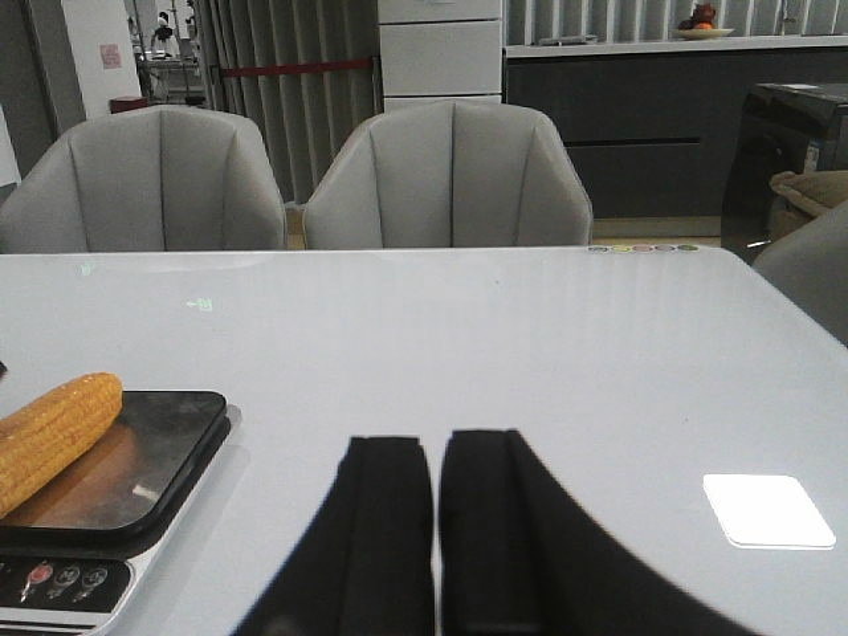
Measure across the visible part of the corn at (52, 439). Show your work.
Actual size: about 4.4 cm
Edge pixels: (25, 406), (72, 463)
Size in the image = sqrt((72 - 25)^2 + (463 - 406)^2) = 74 px
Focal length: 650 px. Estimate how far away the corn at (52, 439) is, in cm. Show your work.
Distance = focal length * actual size / size in the image = 650 * 4.4 / 74 = 38.6 cm
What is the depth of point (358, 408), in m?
0.512
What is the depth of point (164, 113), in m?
1.204
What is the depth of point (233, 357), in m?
0.609
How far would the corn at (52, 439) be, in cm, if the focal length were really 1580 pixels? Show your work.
Distance = focal length * actual size / size in the image = 1580 * 4.4 / 74 = 93.9 cm
